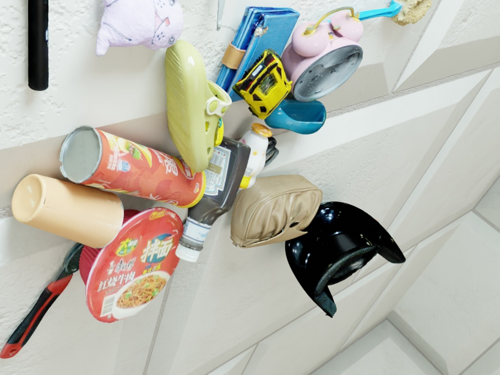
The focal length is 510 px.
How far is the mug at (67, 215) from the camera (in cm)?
63.1
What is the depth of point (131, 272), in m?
0.729
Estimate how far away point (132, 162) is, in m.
0.632
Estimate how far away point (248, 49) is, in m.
0.664
